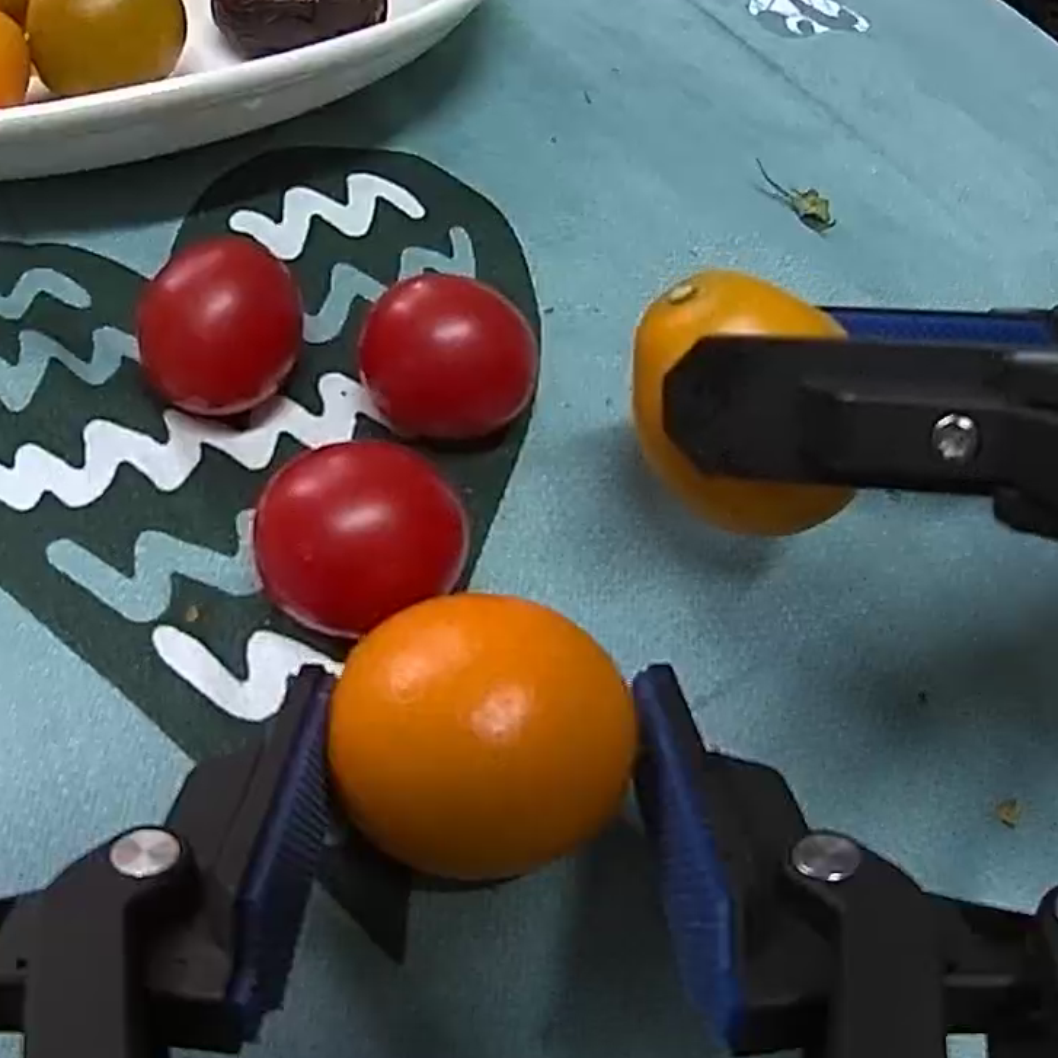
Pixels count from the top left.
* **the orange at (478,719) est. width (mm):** 37
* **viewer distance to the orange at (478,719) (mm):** 97
